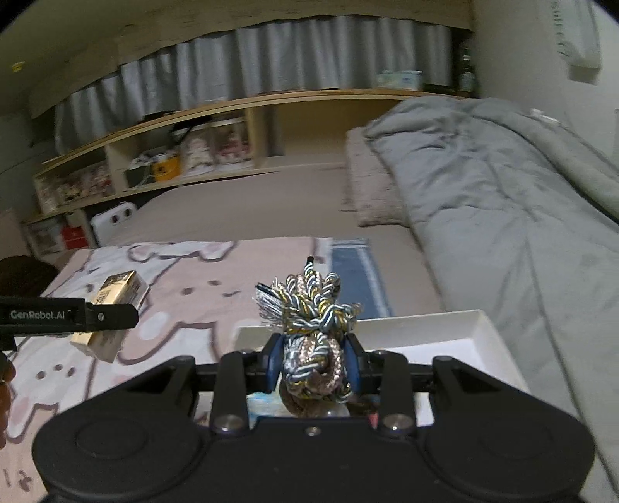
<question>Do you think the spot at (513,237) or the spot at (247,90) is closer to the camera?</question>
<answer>It's the spot at (513,237).</answer>
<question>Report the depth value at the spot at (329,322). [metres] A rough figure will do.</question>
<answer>0.13 metres, roughly.</answer>
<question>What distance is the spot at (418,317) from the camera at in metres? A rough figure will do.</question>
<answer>Depth: 0.34 metres.</answer>
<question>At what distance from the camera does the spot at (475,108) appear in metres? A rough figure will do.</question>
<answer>I'd say 0.67 metres.</answer>
